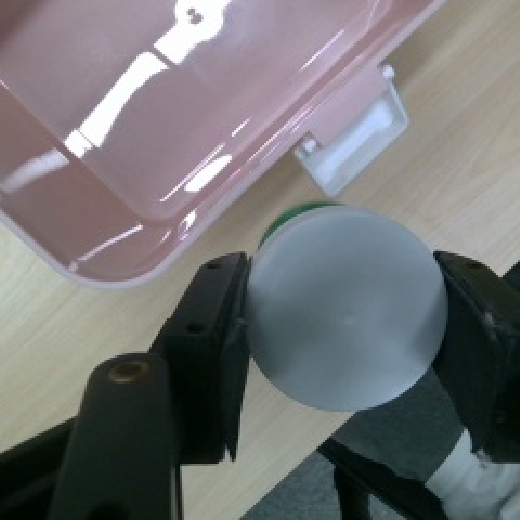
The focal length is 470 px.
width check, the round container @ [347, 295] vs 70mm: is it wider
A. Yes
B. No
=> B
